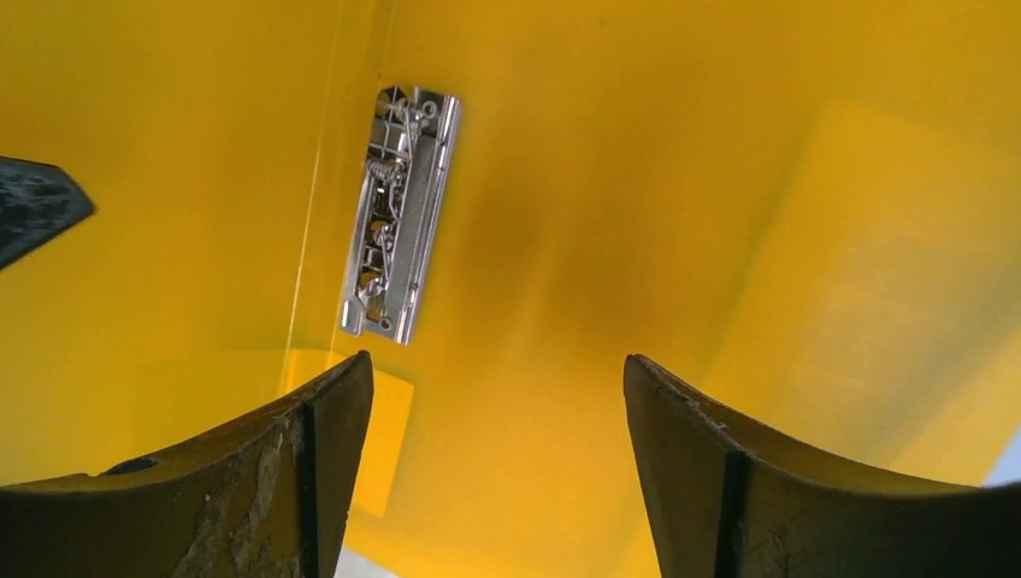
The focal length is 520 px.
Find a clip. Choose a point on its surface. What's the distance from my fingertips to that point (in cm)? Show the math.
Where the fingertips would meet: pixel (497, 364), depth ≈ 14.9 cm
Clip: pixel (396, 218), depth ≈ 20.3 cm
Forward = object depth - fingertip depth = 20.3 - 14.9 = 5.4 cm
Right of the fingertips ≈ -4.1 cm
Down from the fingertips ≈ -4.9 cm
Distance = √(forward² + right² + down²) = √(5.4² + (-4.1)² + (-4.9)²) = 8.4 cm
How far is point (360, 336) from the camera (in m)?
0.22
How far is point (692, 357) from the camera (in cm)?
19.9
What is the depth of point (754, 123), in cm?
17.7
